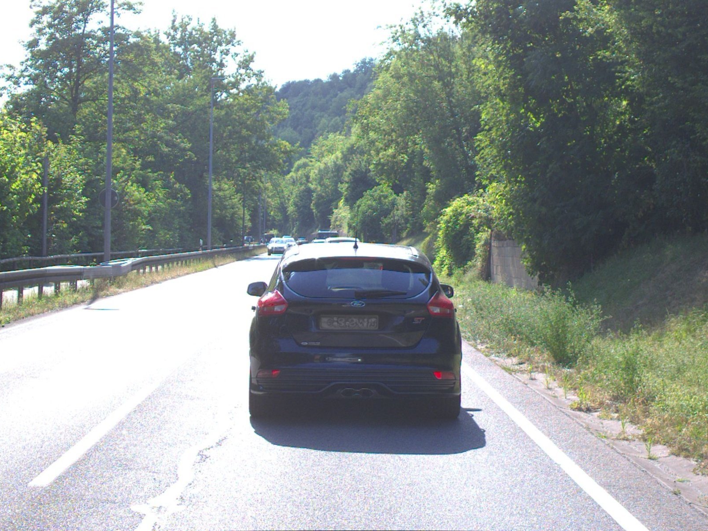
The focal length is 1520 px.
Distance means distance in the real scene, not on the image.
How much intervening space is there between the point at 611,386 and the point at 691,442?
13.3ft

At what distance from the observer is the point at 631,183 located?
28146mm

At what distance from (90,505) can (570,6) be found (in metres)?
20.9

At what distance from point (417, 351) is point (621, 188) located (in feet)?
57.2

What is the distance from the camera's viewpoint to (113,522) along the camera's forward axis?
8.01 metres

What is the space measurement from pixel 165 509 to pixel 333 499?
3.29ft

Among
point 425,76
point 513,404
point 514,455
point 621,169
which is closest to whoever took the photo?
point 514,455

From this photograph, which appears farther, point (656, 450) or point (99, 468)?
point (656, 450)

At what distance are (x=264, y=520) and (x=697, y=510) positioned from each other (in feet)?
8.02

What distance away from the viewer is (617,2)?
2284 centimetres

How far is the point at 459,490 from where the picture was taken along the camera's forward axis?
30.1 ft

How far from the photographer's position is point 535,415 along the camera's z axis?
13075 mm

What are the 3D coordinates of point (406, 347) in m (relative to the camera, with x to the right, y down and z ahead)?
(0.42, 0.64, 11.91)

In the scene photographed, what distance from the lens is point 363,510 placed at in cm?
843

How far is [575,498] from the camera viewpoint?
9028 millimetres

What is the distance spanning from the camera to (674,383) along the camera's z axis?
13939 mm

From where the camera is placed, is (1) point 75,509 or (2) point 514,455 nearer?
(1) point 75,509

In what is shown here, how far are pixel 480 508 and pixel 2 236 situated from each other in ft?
105

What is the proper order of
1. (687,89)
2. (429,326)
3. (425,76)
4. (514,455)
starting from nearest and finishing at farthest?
(514,455)
(429,326)
(687,89)
(425,76)

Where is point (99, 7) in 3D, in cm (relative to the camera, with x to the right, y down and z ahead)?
(-1202, -1208, 7153)

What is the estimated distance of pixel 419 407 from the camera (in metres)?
12.0

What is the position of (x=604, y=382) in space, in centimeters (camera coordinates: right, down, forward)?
(257, 119, 1555)

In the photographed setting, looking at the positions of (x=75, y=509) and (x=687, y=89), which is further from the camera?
(x=687, y=89)
